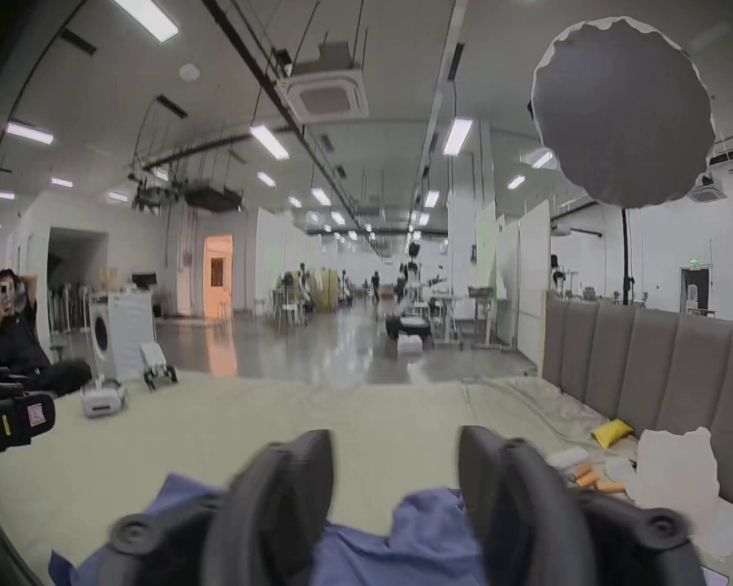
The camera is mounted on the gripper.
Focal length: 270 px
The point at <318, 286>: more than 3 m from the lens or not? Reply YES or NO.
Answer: YES
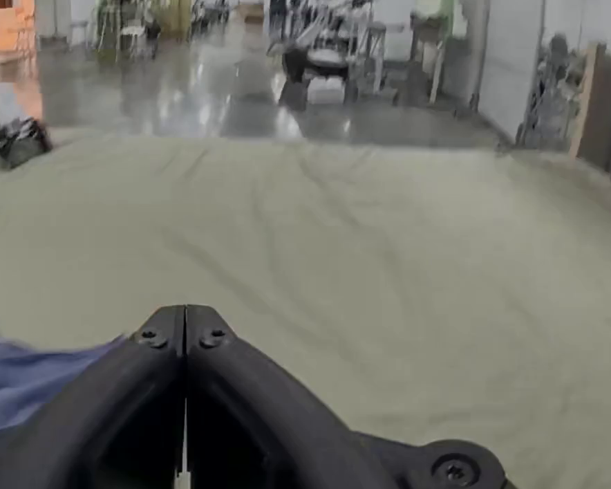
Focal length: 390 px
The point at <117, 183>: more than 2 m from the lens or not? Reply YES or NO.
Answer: NO
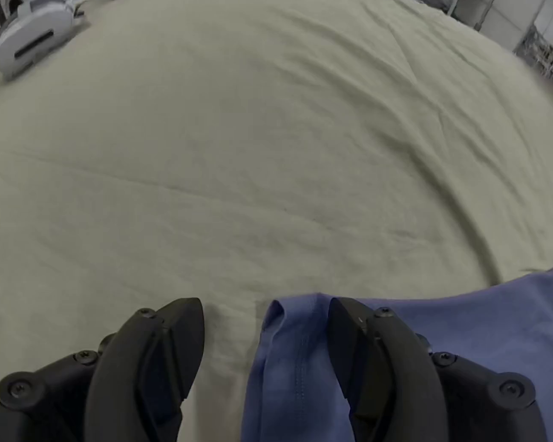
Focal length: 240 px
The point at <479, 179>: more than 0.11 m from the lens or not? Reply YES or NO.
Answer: YES
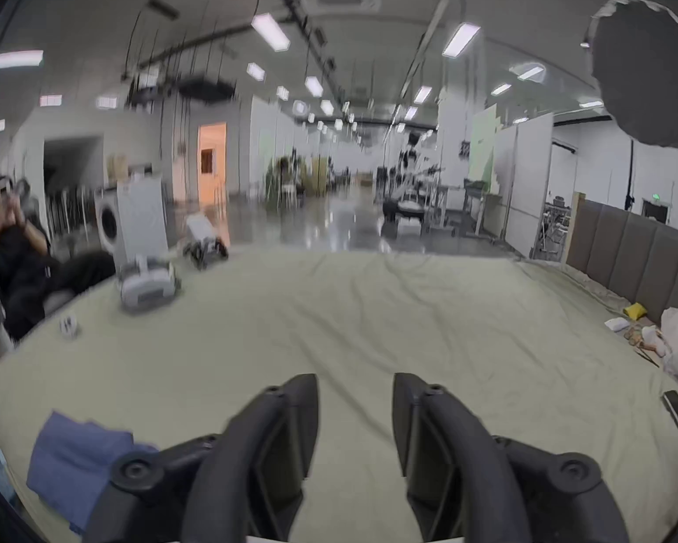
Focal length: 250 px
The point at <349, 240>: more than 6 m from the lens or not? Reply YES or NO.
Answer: NO
